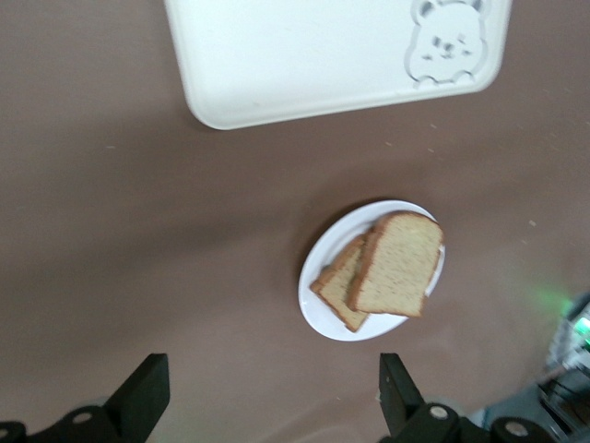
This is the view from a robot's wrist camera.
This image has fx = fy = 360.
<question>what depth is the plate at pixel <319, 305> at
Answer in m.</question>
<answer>Roughly 0.497 meters from the viewpoint.</answer>
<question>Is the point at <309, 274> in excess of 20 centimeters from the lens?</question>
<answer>Yep</answer>
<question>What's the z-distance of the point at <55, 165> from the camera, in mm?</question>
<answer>Looks like 336 millimeters.</answer>
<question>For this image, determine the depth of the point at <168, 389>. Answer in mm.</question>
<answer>I'd say 151 millimeters.</answer>
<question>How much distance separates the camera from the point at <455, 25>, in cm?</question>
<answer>Somewhere near 41.0 centimeters.</answer>
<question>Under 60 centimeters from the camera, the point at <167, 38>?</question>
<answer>Yep</answer>
